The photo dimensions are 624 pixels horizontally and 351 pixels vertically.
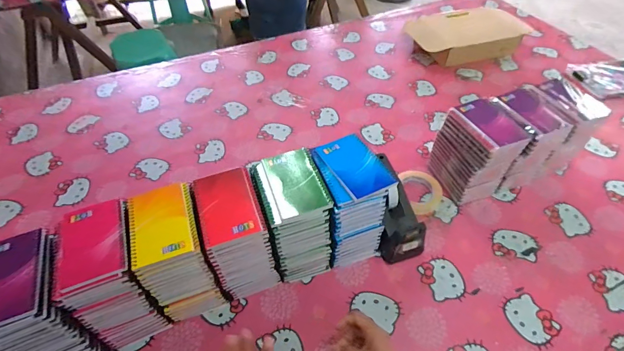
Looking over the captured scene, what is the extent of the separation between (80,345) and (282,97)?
74.8 cm

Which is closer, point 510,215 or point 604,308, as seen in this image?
point 604,308

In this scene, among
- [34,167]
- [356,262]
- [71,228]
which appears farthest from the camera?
[34,167]

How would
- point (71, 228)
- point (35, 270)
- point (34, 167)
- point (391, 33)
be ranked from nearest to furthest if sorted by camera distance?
point (35, 270) < point (71, 228) < point (34, 167) < point (391, 33)

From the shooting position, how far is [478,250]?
0.685 metres

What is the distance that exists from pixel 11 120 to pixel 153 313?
84.5cm

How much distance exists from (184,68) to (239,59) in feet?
0.602

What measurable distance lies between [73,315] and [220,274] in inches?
7.84

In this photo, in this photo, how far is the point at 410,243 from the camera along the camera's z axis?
640 millimetres

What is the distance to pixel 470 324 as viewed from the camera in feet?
1.955

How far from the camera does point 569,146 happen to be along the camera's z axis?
72.3cm

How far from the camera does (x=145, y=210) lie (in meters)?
0.533

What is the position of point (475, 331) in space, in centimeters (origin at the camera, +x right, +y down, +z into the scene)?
(27.5, 26.2, 59.0)

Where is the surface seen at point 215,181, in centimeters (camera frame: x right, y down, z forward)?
(-15.6, 0.9, 56.5)

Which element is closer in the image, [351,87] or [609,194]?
[609,194]

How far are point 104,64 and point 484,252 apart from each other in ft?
8.647

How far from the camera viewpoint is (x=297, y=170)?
58.9 centimetres

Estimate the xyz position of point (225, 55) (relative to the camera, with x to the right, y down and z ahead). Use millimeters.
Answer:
(-294, -408, 1197)

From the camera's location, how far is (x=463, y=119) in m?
0.694

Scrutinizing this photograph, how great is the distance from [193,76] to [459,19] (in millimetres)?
882

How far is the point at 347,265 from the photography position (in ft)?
2.198

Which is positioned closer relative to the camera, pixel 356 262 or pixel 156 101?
pixel 356 262

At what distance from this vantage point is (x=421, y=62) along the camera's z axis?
1141mm
